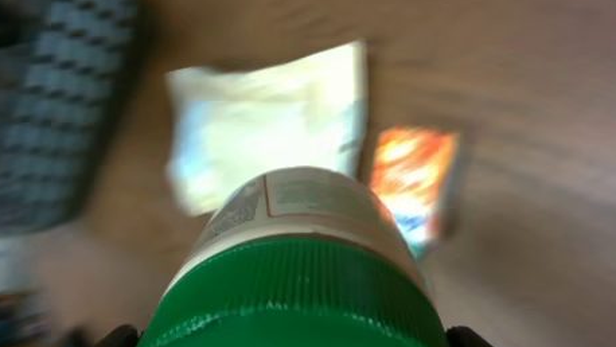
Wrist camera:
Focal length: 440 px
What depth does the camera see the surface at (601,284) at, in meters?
0.246 meters

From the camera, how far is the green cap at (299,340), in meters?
0.064 meters

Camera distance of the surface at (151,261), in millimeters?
509 millimeters

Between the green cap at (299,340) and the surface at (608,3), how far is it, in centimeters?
30.0 centimeters

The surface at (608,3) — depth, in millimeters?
266 millimeters

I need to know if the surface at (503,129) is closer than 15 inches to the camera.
Yes

